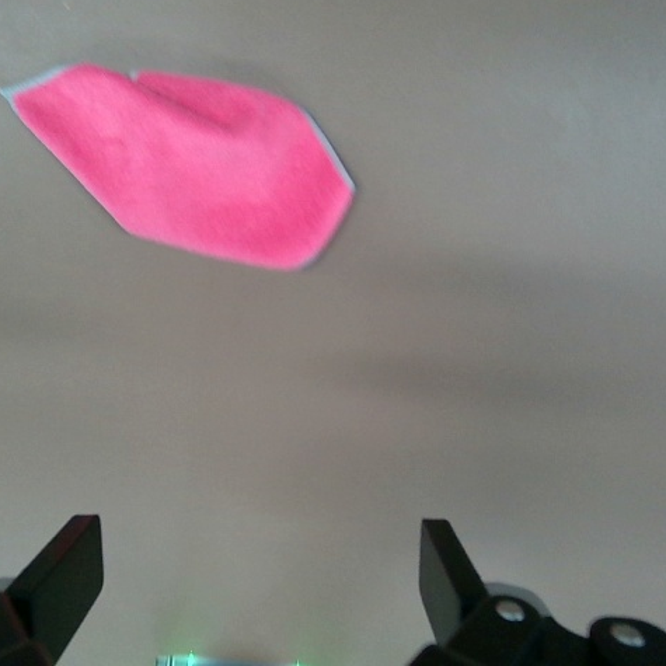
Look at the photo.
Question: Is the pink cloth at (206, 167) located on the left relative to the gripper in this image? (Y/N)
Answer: Y

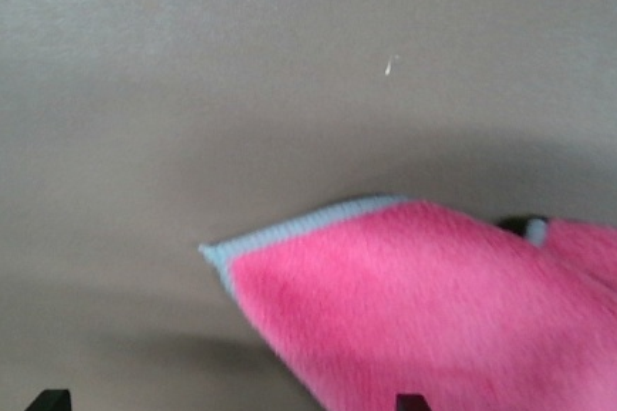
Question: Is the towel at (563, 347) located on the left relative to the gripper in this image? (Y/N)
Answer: N

